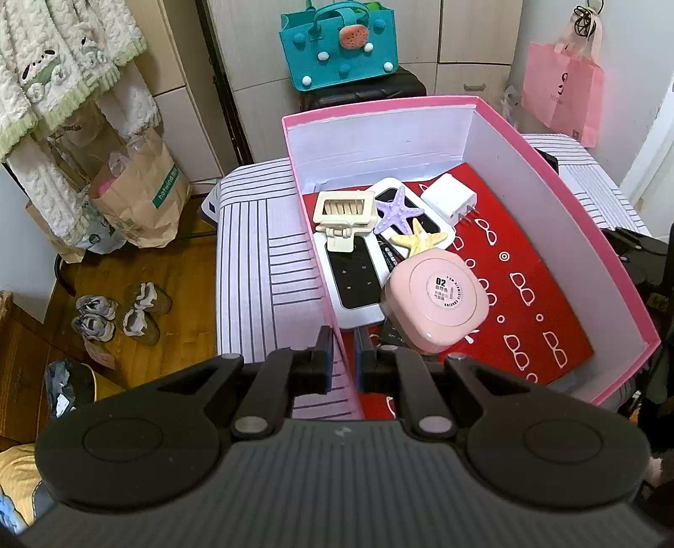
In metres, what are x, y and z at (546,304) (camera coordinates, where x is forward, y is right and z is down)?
(0.232, 0.180, 0.039)

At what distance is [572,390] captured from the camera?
0.196 meters

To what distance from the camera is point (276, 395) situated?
0.231ft

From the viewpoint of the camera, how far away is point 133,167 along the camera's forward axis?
802 millimetres

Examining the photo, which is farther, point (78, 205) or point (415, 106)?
point (78, 205)

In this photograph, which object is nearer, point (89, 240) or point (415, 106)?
point (415, 106)

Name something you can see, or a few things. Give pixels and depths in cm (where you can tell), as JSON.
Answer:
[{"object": "pink box", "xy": [581, 235], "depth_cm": 19.7}, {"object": "white charger plug", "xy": [450, 197], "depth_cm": 29.7}, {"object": "white remote", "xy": [356, 274], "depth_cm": 26.7}, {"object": "yellow starfish", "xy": [416, 241], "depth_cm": 27.9}, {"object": "cream hair clip", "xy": [344, 211]}, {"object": "purple starfish", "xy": [394, 210], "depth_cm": 29.6}]

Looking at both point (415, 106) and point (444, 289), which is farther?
point (415, 106)

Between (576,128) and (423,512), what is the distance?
1.024 meters

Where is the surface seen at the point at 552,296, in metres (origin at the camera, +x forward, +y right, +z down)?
(0.233, 0.189, 0.032)

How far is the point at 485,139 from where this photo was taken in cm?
29.2

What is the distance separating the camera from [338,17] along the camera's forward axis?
627 mm

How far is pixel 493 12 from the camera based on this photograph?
2.503 ft

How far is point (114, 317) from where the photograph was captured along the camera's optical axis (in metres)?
1.010

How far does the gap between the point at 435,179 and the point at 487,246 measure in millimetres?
105

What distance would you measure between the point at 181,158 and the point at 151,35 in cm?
55.3

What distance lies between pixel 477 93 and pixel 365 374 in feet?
4.344

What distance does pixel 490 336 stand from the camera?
0.233 meters
